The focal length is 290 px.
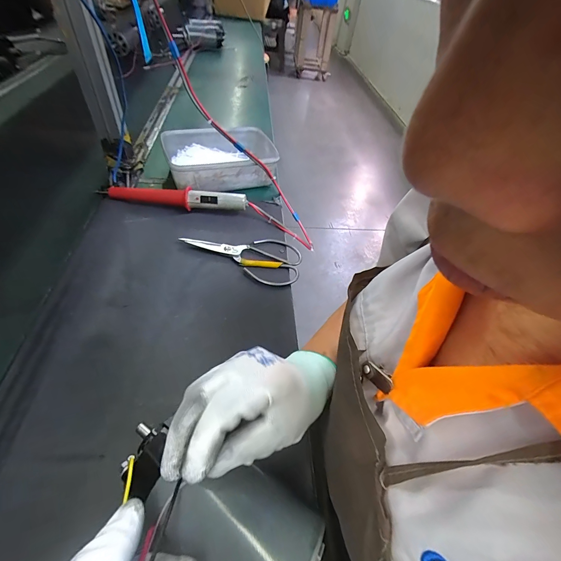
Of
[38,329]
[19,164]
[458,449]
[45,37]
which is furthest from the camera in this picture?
[45,37]

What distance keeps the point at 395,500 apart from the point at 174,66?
1.520 m

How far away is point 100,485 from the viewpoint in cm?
27.6

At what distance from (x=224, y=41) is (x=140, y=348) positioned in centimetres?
161.0

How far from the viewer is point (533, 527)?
10.4cm

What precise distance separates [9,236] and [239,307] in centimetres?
51.0

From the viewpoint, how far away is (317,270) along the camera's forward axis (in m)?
1.494

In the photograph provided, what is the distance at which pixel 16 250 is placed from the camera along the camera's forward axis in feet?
1.886

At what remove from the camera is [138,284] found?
43.7 cm

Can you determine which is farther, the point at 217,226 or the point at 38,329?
the point at 217,226

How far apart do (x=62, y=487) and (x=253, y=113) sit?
4.275 ft

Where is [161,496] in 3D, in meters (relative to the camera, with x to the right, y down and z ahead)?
(-0.089, 0.162, 0.220)

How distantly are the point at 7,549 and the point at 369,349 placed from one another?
34.1cm

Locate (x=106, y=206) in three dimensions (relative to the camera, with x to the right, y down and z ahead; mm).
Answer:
(-312, -133, 526)

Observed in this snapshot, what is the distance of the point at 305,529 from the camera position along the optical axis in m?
0.218

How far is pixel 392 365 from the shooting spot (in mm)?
219

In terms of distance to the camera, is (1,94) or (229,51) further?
(229,51)

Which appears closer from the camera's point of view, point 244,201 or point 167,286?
point 167,286

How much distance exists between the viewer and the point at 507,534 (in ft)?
0.349

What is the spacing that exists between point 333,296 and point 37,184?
1140mm

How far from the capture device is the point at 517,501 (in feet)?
0.371

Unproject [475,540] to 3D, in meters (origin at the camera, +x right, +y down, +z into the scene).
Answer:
(0.073, 0.097, 0.110)

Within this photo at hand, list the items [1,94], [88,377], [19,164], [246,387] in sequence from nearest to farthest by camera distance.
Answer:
[246,387], [88,377], [19,164], [1,94]
